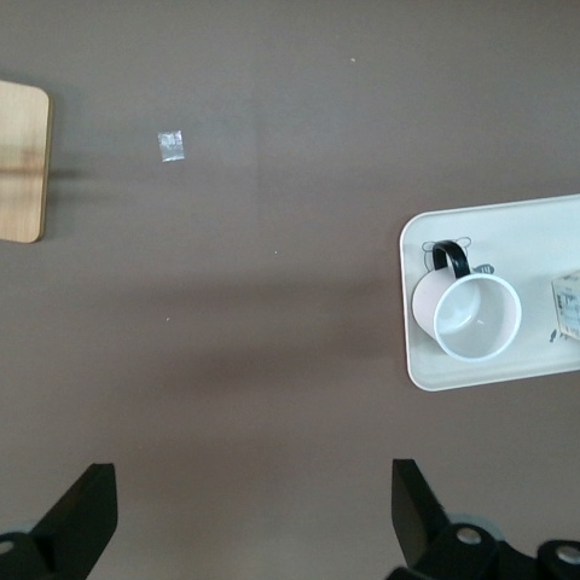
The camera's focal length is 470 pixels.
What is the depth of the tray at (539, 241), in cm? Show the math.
Actual size ≈ 22.1 cm
Opposite edges: (517, 202), (538, 375)
Size in pixels = √((538 − 517)² + (375 − 202)²) = 174 px
Depth = focal length × actual size ÷ size in pixels = 470 × 22.1 ÷ 174 = 59.7 cm
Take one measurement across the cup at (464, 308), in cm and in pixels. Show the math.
Actual size ≈ 11.9 cm
Opposite edges: (423, 276), (510, 343)
Size in pixels = √((510 − 423)² + (343 − 276)²) = 110 px
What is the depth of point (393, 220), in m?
0.54
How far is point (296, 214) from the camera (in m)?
0.53
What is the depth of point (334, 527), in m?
0.62
